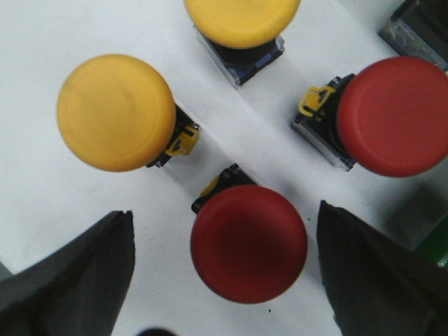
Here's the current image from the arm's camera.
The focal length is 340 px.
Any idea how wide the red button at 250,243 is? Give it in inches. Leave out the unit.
1.5
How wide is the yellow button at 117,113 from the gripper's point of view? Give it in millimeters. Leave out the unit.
37
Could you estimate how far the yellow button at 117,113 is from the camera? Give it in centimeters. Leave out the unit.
10.9
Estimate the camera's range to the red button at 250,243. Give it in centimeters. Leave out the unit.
11.1
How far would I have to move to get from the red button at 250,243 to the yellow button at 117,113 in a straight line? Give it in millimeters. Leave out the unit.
60
